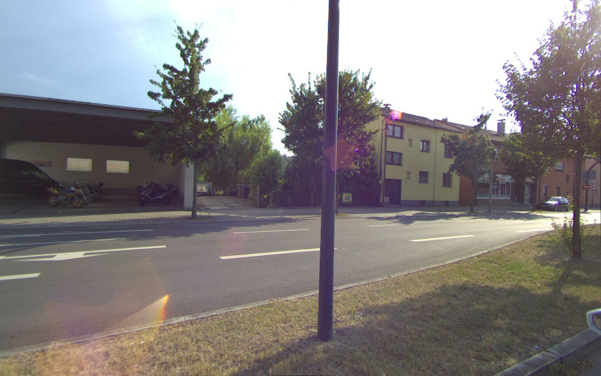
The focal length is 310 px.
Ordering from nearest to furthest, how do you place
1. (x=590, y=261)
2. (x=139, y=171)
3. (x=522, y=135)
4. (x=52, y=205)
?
1. (x=590, y=261)
2. (x=522, y=135)
3. (x=52, y=205)
4. (x=139, y=171)

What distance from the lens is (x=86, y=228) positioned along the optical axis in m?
10.1

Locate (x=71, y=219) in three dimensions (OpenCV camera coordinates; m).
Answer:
(-9.07, 1.08, 12.06)

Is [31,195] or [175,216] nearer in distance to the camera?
[175,216]

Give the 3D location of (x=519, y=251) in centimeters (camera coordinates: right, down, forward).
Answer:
(507, 137, 720)

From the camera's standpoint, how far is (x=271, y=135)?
3007 cm

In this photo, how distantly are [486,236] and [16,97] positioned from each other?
1980 cm

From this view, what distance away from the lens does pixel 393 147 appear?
2608cm

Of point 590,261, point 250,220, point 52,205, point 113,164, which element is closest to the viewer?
point 590,261

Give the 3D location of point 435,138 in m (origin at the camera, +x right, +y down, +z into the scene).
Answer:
(12.43, -4.65, 28.82)

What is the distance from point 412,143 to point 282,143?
14912 mm

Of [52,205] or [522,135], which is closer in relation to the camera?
[522,135]

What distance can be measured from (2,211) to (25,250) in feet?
31.9

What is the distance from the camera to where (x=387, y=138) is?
2564cm

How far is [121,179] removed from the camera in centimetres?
3237

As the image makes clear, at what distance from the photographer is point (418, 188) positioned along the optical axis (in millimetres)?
28064

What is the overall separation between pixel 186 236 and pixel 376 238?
567 cm

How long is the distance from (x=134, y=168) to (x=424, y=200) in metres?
29.7

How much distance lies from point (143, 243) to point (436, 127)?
27.6m

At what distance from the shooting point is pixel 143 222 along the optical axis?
12.0 metres

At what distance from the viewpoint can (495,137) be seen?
3313 cm

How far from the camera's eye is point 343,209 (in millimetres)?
20094

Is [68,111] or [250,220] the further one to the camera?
[68,111]
